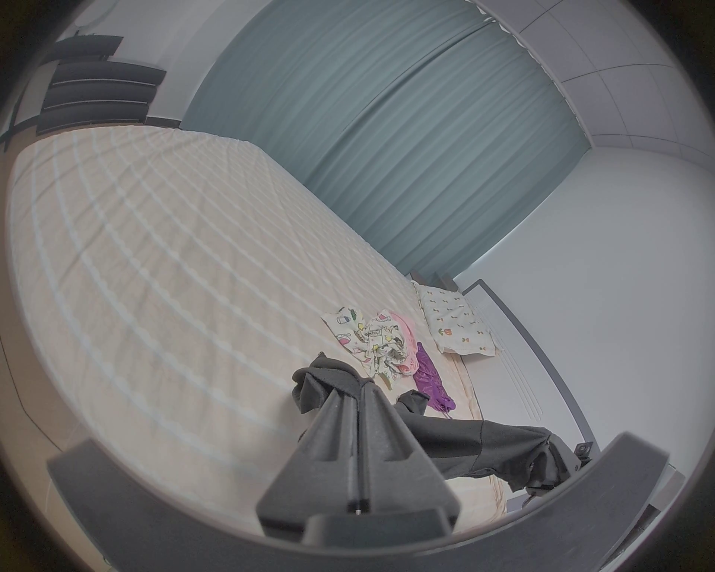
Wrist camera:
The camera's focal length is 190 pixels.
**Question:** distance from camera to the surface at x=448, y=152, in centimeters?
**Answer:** Approximately 129.3 centimeters.

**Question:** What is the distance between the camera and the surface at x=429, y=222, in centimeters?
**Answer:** It's 160.6 centimeters away.

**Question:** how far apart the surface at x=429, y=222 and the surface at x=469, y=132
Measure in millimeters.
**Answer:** Looks like 864 millimeters.

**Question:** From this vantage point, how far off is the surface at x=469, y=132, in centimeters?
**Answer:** It's roughly 117.9 centimeters from the lens.

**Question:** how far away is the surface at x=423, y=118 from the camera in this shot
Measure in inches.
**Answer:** I'd say 46.7 inches.

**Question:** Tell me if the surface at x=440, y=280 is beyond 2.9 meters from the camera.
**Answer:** no

